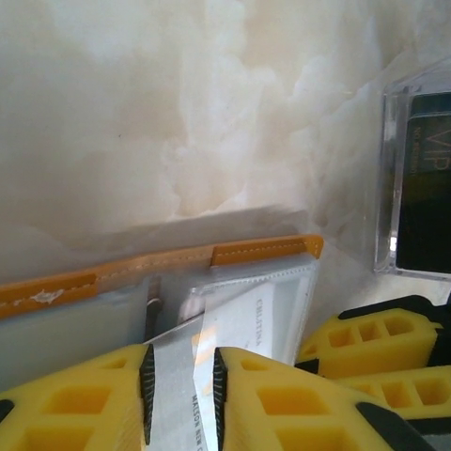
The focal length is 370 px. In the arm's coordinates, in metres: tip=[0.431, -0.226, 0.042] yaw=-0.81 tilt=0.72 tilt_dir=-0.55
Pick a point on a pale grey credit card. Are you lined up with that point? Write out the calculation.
Pale grey credit card: at (177, 343)
Going straight down, the gripper lands at: (175, 356)
Error right in the image: about 0.000 m
Error up in the image: about 0.004 m
Image right, in the arm's axes = (cos(yaw), sin(yaw)) = (cos(-0.81), sin(-0.81)) = (0.689, -0.724)
Image up, in the arm's axes = (-sin(yaw), cos(yaw)) = (0.724, 0.689)
Move = error right * image right + error up * image up = 0.000 * (0.689, -0.724) + 0.004 * (0.724, 0.689) = (0.003, 0.003) m
Target = tip + move = (0.431, -0.226) + (0.003, 0.003) = (0.434, -0.223) m
Length of the move = sqrt(0.003^2 + 0.003^2) = 0.004 m
Lined up (within 0.02 m)? 0.004 < 0.02, so yes
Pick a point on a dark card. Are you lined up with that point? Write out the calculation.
Dark card: at (437, 178)
Going straight down, the gripper lands at: (175, 356)
Error right in the image: about 0.155 m
Error up in the image: about 0.034 m
Image right, in the arm's axes = (cos(yaw), sin(yaw)) = (cos(-0.81), sin(-0.81)) = (0.689, -0.724)
Image up, in the arm's axes = (-sin(yaw), cos(yaw)) = (0.724, 0.689)
Move = error right * image right + error up * image up = 0.155 * (0.689, -0.724) + 0.034 * (0.724, 0.689) = (0.131, -0.089) m
Target = tip + move = (0.431, -0.226) + (0.131, -0.089) = (0.562, -0.315) m
Length of the move = sqrt(0.131^2 + (-0.089)^2) = 0.158 m
Lined up (within 0.02 m)? 0.158 >= 0.02, so no
